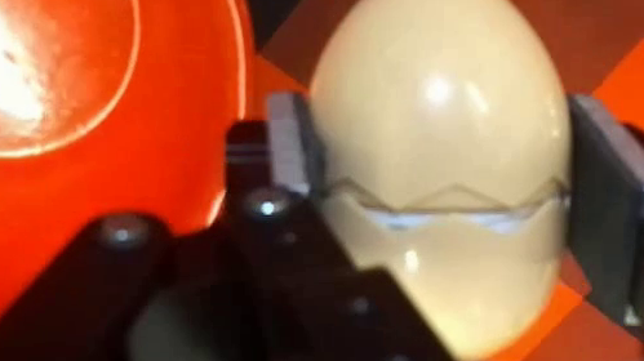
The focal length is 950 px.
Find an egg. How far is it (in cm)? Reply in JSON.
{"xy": [442, 134], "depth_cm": 14.4}
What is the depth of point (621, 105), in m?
0.264
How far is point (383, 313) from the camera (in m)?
0.098
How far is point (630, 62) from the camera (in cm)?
26.1
